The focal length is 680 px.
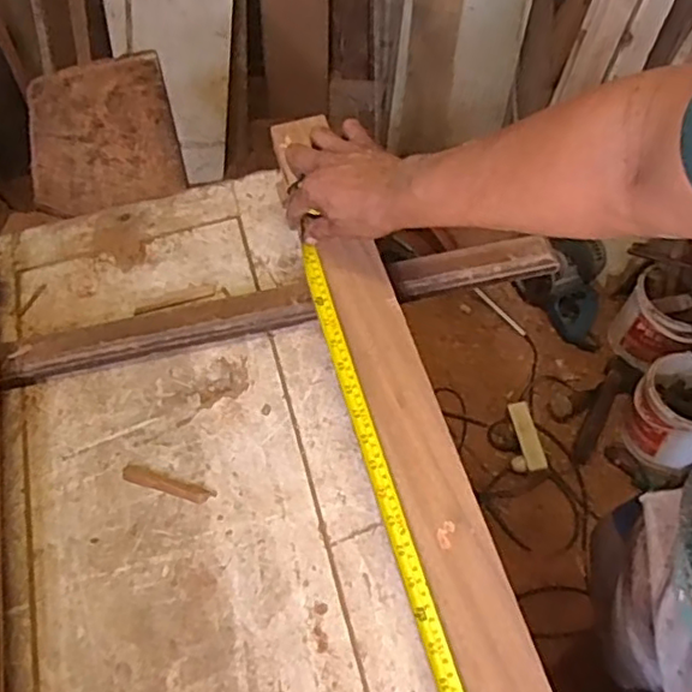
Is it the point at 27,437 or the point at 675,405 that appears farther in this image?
the point at 675,405

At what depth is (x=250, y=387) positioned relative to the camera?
2.320 feet

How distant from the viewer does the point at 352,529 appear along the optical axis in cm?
63.2

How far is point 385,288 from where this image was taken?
0.683 metres

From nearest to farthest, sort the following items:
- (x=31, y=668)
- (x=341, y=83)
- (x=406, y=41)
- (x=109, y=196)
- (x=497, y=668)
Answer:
1. (x=497, y=668)
2. (x=31, y=668)
3. (x=109, y=196)
4. (x=406, y=41)
5. (x=341, y=83)

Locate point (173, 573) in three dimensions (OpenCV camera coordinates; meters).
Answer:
(-0.157, 0.208, 0.620)

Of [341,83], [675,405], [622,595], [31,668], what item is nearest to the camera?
[31,668]

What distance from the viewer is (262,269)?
78.4 centimetres

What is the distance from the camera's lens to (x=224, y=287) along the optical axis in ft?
2.511

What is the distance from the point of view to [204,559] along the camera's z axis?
2.049 ft

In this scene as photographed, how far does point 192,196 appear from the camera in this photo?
2.766ft

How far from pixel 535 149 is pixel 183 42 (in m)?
1.434

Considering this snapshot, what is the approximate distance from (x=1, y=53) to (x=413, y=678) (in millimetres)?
1545

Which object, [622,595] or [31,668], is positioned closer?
[31,668]

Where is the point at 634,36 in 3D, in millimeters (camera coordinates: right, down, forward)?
(683, -731, 1604)

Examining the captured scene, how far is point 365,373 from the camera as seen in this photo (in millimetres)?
635

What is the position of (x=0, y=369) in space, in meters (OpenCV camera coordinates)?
(-0.354, 0.024, 0.692)

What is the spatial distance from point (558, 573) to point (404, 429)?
3.008ft

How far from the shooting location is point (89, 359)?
0.705 meters

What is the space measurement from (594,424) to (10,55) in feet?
5.039

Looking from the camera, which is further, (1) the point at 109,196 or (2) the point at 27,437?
(1) the point at 109,196

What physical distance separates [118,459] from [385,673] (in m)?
0.324

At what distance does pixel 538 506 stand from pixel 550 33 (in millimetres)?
1287
